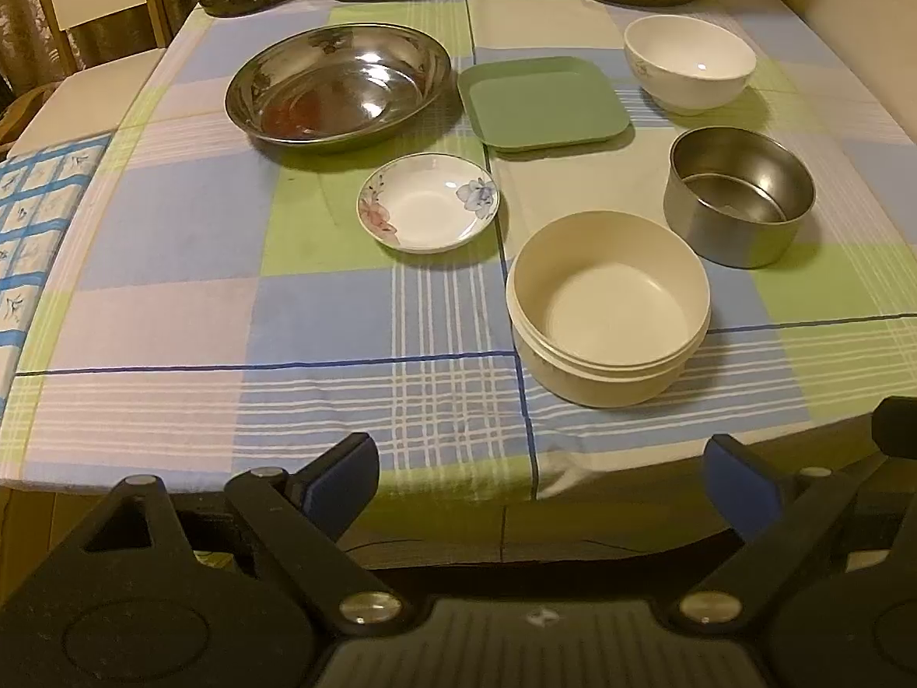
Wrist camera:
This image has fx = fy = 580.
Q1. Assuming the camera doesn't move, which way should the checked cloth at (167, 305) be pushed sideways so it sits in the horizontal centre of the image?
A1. right

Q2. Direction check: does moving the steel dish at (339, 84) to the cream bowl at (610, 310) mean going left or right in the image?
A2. right

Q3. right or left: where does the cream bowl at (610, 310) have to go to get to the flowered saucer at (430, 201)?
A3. left

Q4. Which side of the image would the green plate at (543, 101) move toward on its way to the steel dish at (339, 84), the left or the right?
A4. left

